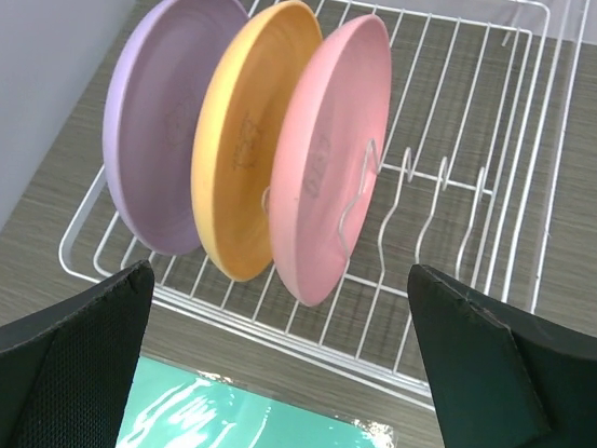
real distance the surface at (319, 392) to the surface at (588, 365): 12.1 inches
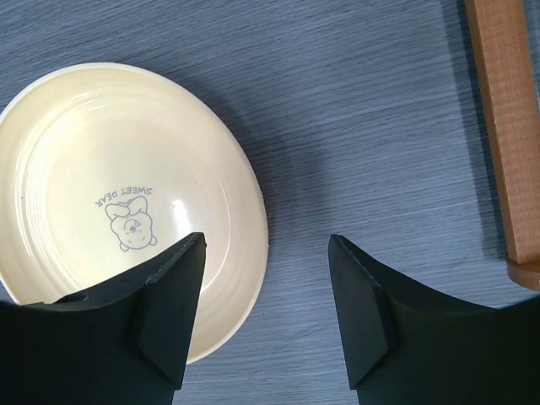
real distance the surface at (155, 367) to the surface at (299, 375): 6.8 inches
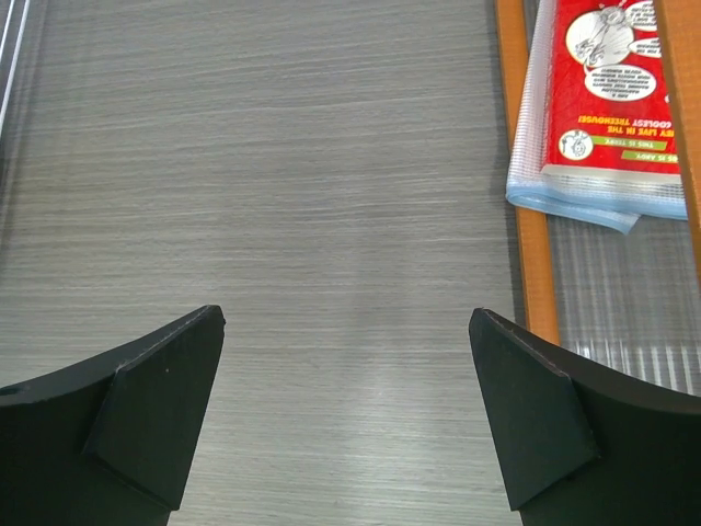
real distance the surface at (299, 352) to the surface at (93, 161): 10.9 inches
